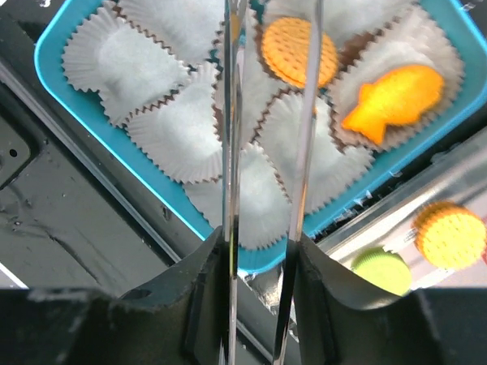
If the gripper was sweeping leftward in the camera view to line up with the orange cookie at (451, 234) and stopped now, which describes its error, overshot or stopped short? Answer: overshot
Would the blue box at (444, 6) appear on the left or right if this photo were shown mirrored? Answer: left
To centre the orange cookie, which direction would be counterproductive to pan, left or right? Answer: left
